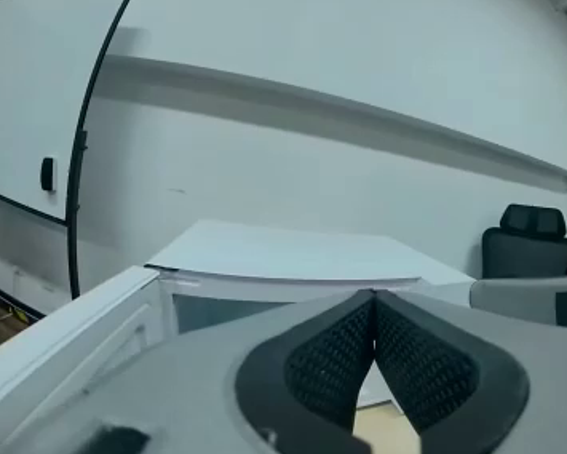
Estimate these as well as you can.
Question: What is the distance between the camera and the microwave near (289, 245)?
Answer: ~432 millimetres

Question: What is the distance between the camera and the point at (356, 104)?
Answer: ~869 millimetres

Question: What is the distance between the camera and the point at (518, 43)?
Answer: ~708 millimetres

